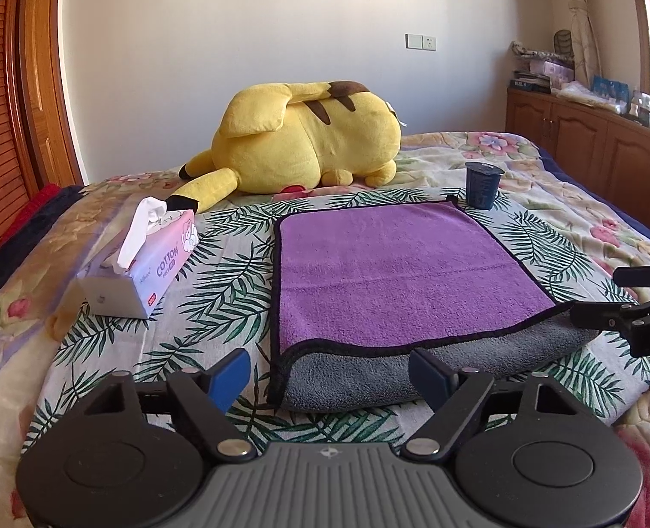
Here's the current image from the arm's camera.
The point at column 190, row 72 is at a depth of 122.5 centimeters.
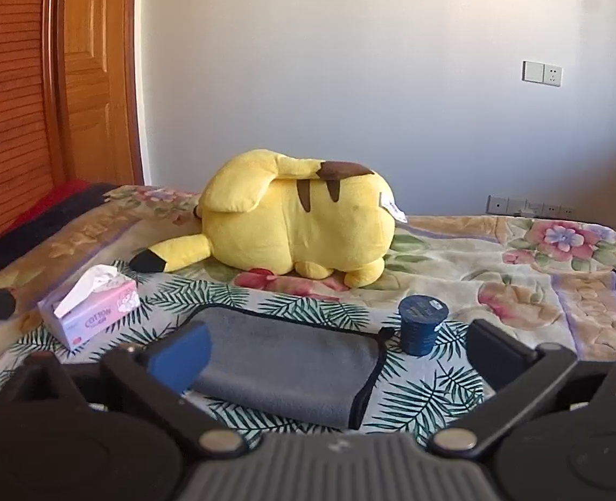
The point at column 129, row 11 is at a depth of 155.9 centimeters.
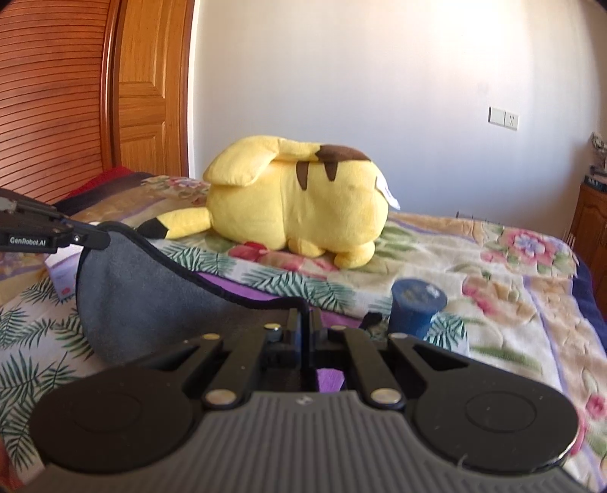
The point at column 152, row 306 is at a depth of 18.1 centimeters.
